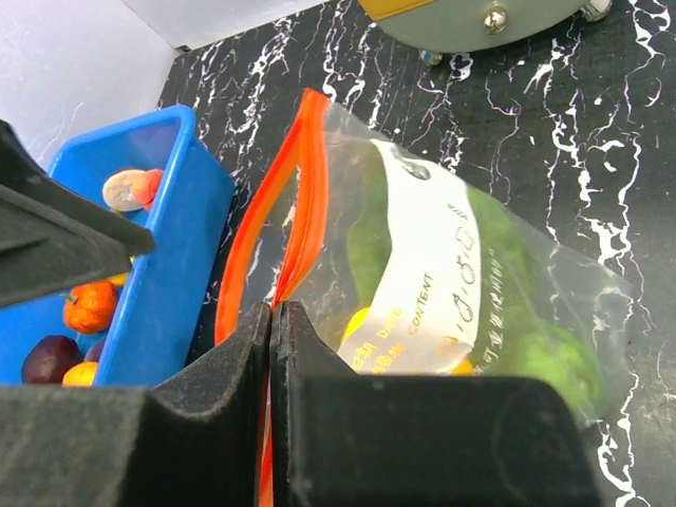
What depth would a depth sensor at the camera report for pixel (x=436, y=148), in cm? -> around 48.0 cm
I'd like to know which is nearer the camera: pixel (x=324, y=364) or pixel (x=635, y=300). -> pixel (x=324, y=364)
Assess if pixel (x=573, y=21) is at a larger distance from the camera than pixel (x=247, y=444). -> yes
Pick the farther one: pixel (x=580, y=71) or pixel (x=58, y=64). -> pixel (x=58, y=64)
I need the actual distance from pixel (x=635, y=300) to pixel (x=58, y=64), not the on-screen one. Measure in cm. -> around 81.5 cm
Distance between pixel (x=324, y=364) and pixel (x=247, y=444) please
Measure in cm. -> around 2.1 cm
